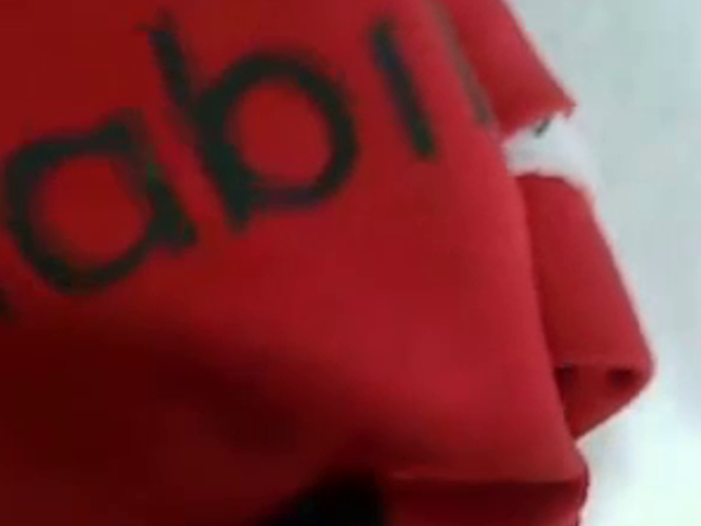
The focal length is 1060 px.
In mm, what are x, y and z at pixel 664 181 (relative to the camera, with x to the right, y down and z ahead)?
(38, -10, 127)

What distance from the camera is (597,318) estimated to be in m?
0.119

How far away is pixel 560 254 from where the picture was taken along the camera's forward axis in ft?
0.393

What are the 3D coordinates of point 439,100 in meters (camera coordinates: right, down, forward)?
(0.009, -0.016, 0.111)

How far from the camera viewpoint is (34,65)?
10.5cm

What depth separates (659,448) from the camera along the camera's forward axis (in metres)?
0.133

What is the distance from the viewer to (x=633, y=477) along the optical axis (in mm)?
133

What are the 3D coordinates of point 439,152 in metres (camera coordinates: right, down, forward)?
(0.009, -0.011, 0.112)

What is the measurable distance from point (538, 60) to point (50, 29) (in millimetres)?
50

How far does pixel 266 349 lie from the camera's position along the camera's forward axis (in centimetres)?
11.4

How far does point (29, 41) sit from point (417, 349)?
4.9 centimetres

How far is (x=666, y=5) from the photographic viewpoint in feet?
0.404

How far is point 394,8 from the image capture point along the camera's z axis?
0.109 metres

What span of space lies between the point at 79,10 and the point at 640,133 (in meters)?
0.063

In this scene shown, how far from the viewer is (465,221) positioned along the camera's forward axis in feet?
0.374
